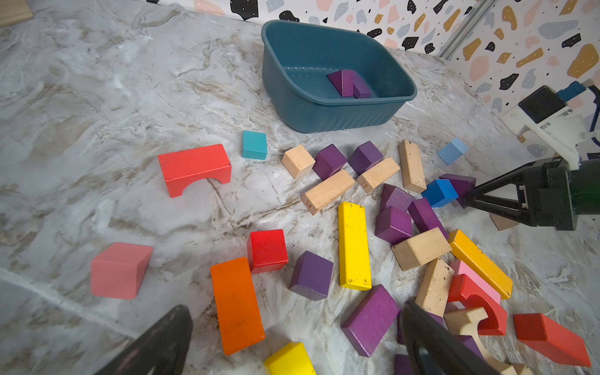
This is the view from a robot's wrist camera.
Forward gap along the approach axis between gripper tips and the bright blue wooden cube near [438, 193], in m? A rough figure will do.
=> 0.20
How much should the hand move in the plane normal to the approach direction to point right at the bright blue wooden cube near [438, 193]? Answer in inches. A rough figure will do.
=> right: 8, down: 2
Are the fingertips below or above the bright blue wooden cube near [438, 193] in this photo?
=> below
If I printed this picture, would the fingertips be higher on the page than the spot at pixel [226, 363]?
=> yes
